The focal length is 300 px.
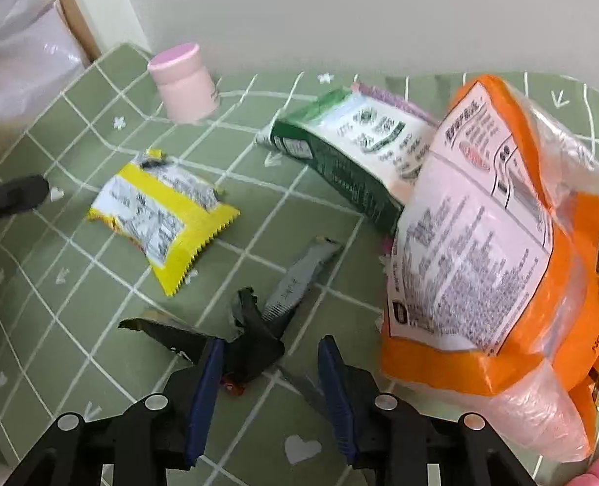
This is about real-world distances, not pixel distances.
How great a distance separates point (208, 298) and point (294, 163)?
103 millimetres

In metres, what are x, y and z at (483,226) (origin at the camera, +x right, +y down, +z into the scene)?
(0.061, -0.007, 0.088)

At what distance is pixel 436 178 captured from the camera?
9.3cm

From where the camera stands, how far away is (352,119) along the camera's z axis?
0.552ft

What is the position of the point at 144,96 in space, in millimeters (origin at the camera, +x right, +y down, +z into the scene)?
(-166, -168, 278)

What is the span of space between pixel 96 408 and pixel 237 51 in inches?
12.63

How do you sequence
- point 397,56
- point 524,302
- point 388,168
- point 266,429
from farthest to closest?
point 397,56 → point 388,168 → point 266,429 → point 524,302

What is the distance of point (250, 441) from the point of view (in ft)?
0.355

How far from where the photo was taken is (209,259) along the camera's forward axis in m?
0.162

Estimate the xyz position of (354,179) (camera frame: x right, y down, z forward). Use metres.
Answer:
(0.029, -0.033, 0.156)

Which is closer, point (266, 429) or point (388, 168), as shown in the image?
point (266, 429)

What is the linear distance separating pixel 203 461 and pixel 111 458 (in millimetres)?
64

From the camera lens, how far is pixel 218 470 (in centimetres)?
10.1

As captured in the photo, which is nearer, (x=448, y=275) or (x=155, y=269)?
(x=448, y=275)

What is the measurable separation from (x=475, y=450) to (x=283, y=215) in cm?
14.7

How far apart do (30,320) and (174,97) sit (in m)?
0.223

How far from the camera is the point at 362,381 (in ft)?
0.283

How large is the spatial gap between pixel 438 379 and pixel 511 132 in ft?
0.318

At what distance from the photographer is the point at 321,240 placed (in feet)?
0.526

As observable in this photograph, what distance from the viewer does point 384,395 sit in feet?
0.258

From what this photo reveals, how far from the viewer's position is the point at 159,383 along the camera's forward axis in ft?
0.410

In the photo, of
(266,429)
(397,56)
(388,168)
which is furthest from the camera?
(397,56)
